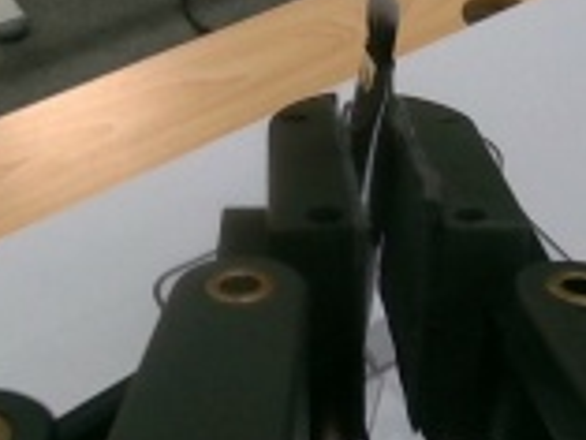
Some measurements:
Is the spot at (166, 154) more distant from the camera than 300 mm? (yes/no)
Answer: yes
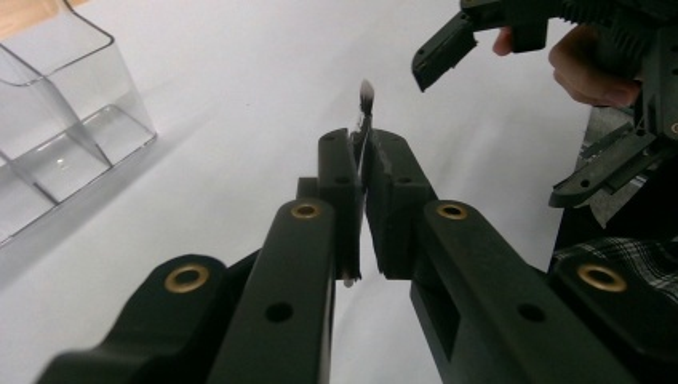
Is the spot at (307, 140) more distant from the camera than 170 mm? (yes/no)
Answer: yes
